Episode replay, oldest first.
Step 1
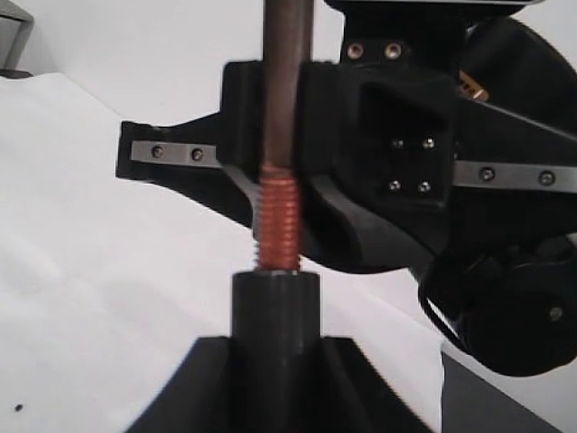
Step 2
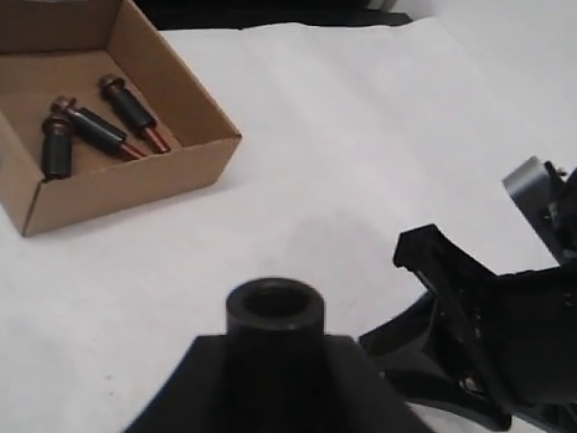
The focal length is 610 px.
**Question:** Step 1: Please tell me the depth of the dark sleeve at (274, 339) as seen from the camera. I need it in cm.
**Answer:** 10.5cm

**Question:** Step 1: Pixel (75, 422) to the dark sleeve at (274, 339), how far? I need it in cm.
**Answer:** 24.2cm

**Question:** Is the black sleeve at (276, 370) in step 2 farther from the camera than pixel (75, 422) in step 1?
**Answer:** No

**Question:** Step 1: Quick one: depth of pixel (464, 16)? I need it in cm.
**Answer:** 18.2cm

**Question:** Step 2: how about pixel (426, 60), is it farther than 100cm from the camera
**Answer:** No

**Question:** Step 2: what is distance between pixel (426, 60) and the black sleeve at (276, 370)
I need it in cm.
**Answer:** 74.1cm

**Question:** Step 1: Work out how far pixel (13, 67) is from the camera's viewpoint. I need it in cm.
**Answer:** 82.3cm

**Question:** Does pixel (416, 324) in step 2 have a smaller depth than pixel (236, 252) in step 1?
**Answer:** Yes

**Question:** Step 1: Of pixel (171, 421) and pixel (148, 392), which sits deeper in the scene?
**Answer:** Pixel (148, 392)

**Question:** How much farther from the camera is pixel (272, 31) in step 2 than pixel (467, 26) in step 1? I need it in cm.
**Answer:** 44.8cm

